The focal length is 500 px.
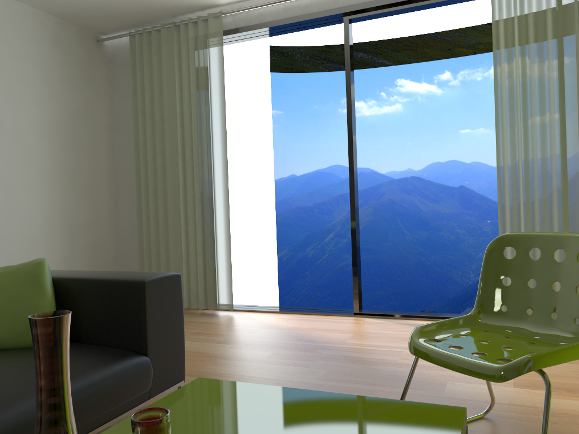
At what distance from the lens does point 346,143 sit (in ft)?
33.4

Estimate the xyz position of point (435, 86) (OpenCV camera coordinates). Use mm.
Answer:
(2817, -2532, 9701)

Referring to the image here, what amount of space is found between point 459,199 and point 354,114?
6.15 metres

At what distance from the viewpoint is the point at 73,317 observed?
2.08m

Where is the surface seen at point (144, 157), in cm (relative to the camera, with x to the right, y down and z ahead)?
(-135, -55, 465)

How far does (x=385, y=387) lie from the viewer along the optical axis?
241cm

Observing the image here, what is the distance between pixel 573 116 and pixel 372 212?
22.5 feet

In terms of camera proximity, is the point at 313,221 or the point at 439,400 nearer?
the point at 439,400

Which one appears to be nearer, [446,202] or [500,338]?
[500,338]

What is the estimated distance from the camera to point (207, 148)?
4382 mm

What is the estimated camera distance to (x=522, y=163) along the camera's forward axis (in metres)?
3.39

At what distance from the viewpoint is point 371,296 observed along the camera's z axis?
1015cm

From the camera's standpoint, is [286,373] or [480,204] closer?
[286,373]

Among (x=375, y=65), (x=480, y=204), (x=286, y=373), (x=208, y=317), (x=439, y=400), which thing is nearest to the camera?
(x=439, y=400)

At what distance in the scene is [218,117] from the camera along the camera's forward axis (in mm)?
4327

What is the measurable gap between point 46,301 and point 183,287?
8.30 ft

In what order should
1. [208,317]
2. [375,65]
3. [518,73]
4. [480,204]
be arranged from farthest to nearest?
[375,65] > [480,204] > [208,317] > [518,73]

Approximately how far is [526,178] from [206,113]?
261 centimetres

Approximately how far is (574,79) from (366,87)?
705 cm

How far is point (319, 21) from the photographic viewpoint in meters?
4.16

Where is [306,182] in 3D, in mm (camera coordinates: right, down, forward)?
(340, -698, 10229)

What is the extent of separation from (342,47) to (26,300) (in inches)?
365

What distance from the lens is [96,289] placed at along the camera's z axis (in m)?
2.03
